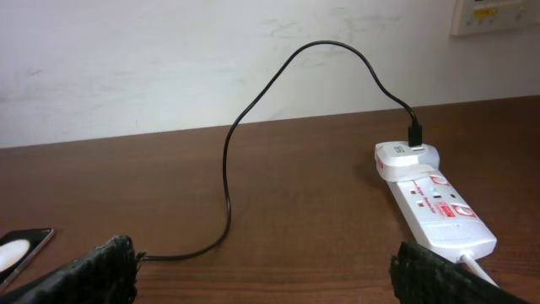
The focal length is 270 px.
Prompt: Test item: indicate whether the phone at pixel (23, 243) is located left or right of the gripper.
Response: Left

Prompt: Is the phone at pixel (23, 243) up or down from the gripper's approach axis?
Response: Down

